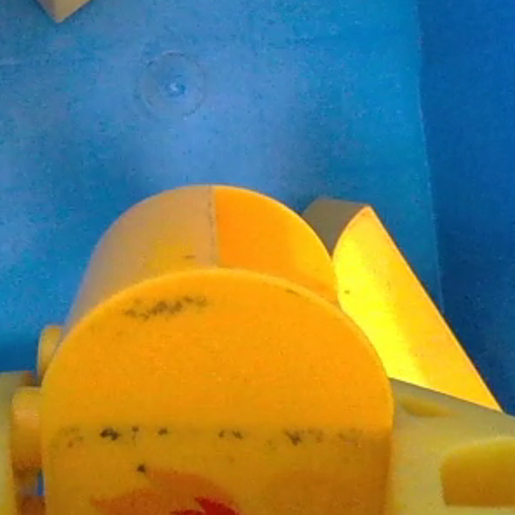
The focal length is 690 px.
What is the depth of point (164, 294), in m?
0.067
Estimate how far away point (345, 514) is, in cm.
7.4
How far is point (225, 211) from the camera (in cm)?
8.5
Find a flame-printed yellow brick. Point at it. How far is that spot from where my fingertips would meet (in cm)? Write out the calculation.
Where the fingertips would meet: at (192, 419), depth ≈ 9.3 cm
Flame-printed yellow brick: at (209, 321), depth ≈ 6.7 cm
Ahead = object depth - fingertip depth = 6.7 - 9.3 = -2.6 cm
Right of the fingertips ≈ 0.1 cm
Down from the fingertips ≈ -1.9 cm
Distance = √(ahead² + right² + down²) = √((-2.6)² + 0.1² + (-1.9)²) = 3.2 cm
